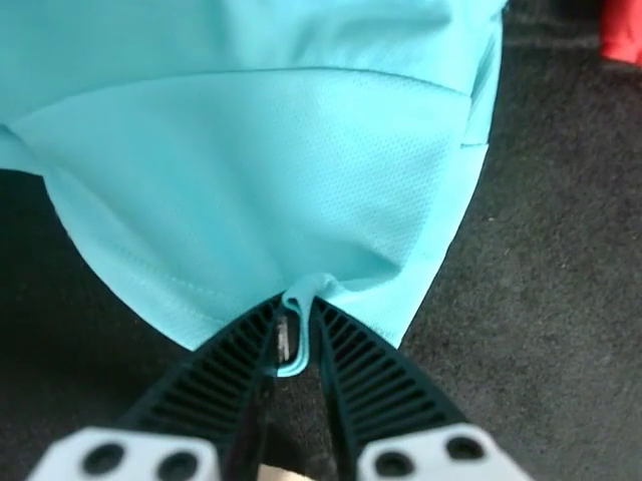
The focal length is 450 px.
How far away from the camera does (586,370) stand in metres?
0.197

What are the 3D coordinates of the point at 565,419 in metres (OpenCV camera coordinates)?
(0.112, 0.083, 0.205)

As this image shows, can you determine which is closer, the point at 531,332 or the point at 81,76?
the point at 81,76

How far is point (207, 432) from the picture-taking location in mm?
83

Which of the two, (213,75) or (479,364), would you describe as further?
(479,364)

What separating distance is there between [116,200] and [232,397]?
9.6 centimetres

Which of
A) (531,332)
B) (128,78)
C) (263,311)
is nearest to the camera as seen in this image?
(263,311)

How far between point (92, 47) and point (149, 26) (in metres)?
0.021

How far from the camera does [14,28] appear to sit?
0.152 metres

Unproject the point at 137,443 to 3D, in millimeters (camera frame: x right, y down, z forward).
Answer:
(-29, 34, 74)

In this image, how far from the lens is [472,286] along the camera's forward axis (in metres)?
0.187

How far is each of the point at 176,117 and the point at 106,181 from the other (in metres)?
0.033

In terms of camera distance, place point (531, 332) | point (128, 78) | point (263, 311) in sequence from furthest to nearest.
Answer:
point (531, 332)
point (128, 78)
point (263, 311)

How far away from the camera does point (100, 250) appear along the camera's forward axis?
6.36 inches

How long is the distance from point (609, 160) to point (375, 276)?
98mm

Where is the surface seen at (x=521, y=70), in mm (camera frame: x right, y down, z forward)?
(72, -57, 160)

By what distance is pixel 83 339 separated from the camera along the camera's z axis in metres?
0.201

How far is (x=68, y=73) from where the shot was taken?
0.504 feet

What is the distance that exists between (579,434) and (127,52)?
243 mm

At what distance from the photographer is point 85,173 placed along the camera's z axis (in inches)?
6.23

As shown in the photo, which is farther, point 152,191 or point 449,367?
point 449,367

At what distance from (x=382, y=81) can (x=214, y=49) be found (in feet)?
0.181

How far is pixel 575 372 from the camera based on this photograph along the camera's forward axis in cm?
19.7
